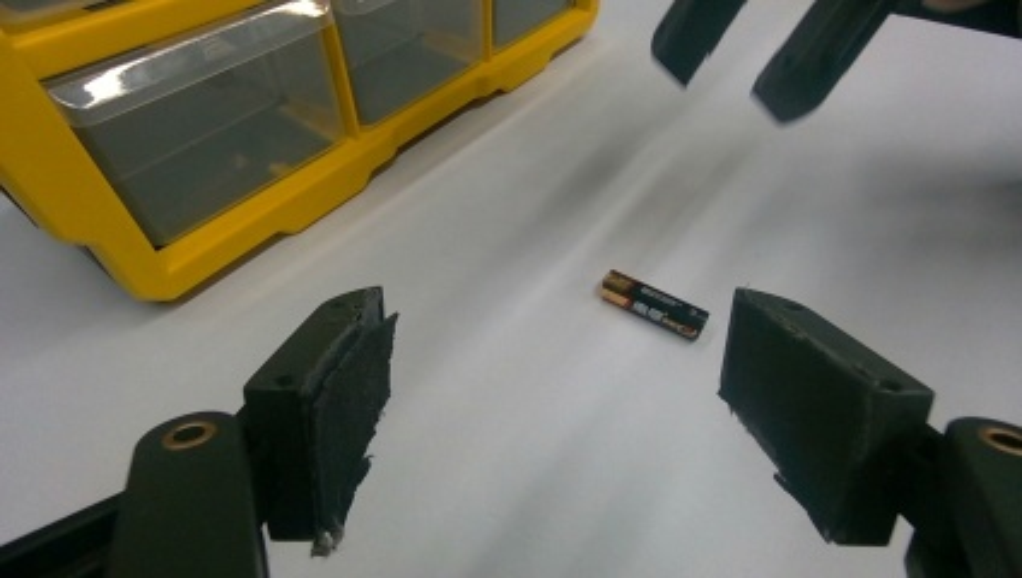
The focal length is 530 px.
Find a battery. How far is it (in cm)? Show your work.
Location: (652, 304)
Opposite edges: (601, 280), (701, 327)
Apparent span = √((701 - 601)² + (327 - 280)²) = 110 px
Actual span ≈ 5.0 cm
Depth = focal length · actual span / apparent span = 530 · 5.0 / 110 = 24.1 cm
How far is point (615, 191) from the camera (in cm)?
31.0
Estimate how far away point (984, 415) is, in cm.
22.0
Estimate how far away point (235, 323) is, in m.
0.242
